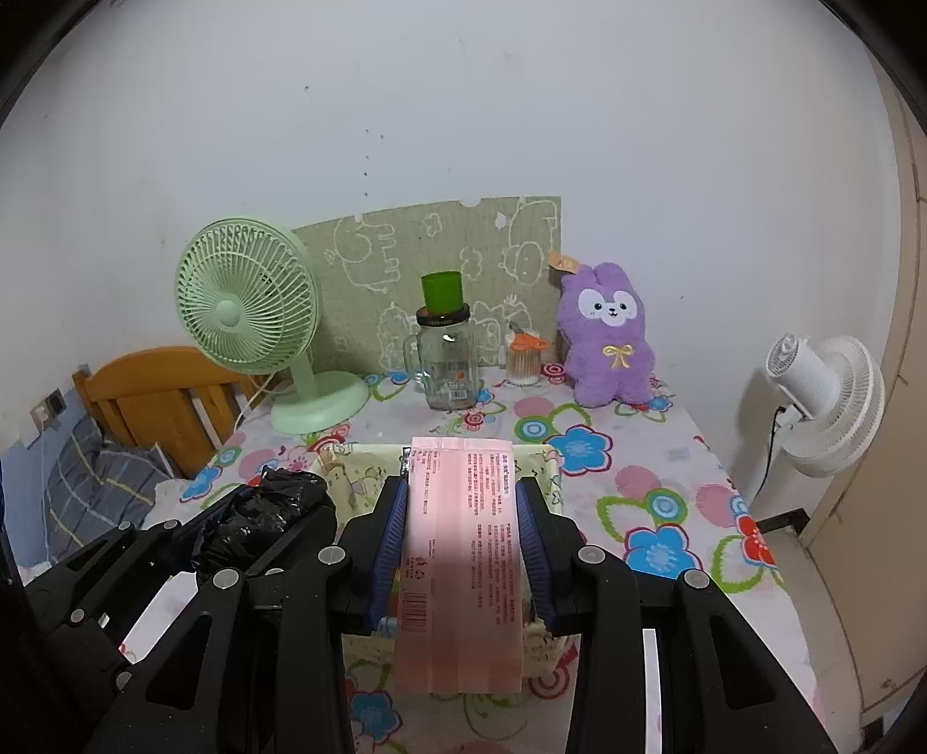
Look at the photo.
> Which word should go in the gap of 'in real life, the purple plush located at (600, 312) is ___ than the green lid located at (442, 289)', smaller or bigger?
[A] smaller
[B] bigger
B
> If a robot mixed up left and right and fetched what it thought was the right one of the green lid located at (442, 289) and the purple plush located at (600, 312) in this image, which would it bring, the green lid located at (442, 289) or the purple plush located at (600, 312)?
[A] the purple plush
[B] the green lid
B
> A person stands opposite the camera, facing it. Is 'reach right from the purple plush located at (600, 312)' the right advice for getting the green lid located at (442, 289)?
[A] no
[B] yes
B
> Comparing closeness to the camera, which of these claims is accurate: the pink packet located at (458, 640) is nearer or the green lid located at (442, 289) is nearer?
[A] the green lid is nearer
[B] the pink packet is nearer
B
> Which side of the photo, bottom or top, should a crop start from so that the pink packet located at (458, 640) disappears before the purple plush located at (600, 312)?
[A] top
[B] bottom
B
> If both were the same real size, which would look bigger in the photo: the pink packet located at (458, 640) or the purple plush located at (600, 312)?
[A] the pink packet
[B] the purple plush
A
